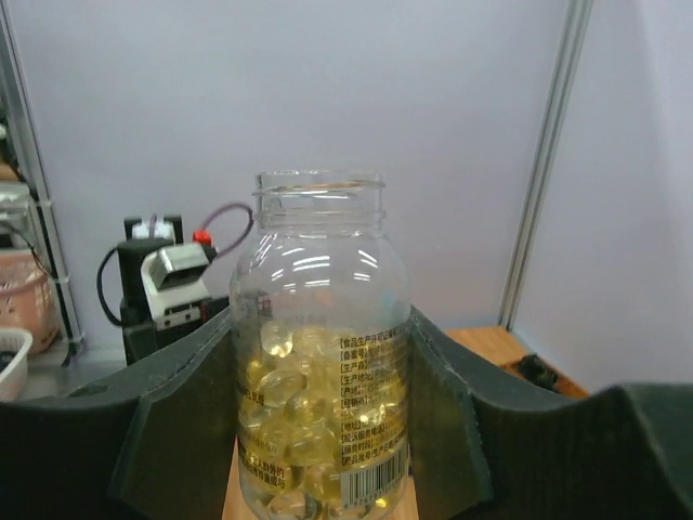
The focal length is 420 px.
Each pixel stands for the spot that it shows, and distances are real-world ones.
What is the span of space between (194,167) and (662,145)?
0.816m

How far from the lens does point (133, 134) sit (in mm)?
768

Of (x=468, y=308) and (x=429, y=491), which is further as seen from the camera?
(x=468, y=308)

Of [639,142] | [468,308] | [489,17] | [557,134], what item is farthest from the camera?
[468,308]

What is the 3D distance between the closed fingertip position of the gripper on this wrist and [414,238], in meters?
0.839

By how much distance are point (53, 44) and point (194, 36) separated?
0.226 meters

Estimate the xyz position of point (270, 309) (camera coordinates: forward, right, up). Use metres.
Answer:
(0.101, -0.017, -0.012)

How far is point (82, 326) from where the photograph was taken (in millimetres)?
898

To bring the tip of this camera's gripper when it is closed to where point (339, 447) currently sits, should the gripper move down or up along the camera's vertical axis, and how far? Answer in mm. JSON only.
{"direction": "down", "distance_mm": 26}

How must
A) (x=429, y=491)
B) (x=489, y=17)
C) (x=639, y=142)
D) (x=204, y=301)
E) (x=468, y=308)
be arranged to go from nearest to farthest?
(x=429, y=491), (x=204, y=301), (x=639, y=142), (x=489, y=17), (x=468, y=308)

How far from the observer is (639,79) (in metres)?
0.708

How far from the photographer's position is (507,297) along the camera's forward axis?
3.529ft

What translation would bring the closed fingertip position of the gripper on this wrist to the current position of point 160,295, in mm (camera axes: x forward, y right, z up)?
(233, -160, -15)

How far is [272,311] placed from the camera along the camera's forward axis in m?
0.100

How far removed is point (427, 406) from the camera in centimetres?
9.5

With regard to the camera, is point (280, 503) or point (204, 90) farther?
point (204, 90)

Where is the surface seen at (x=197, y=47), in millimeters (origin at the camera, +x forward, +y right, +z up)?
(729, -254, 367)

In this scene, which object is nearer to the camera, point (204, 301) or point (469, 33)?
point (204, 301)

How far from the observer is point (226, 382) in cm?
11.1

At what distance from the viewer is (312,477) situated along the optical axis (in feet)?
0.332

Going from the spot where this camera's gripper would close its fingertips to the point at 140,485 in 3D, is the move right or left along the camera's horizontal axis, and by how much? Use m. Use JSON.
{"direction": "left", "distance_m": 0.026}

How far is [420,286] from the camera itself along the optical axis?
102.3cm

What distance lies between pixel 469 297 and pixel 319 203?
1025 millimetres

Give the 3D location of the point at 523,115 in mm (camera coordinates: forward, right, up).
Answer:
(895, 385, 304)

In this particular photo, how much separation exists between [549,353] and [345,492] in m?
0.987

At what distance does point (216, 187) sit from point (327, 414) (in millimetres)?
794

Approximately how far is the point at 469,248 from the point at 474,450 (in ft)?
3.251
